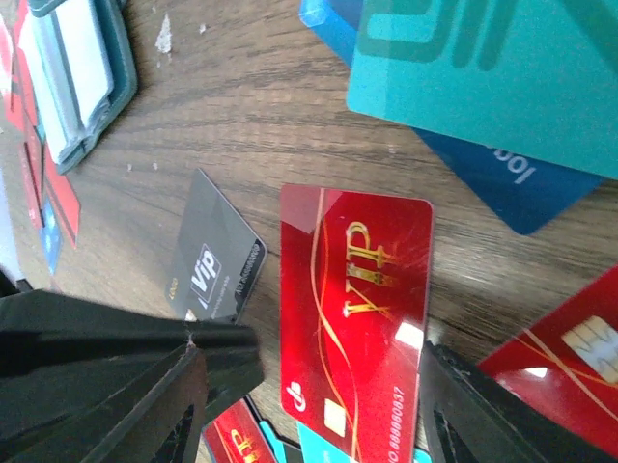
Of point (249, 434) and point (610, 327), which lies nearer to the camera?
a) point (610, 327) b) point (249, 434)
a) point (610, 327)
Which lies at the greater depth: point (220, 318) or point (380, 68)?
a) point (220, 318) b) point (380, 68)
a) point (220, 318)
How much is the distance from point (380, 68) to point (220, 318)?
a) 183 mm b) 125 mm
b) 125 mm
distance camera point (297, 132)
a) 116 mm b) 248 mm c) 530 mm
a) 116 mm
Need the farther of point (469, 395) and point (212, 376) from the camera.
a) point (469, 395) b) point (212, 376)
b) point (212, 376)
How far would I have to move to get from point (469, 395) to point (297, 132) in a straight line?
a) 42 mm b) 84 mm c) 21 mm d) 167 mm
b) 84 mm
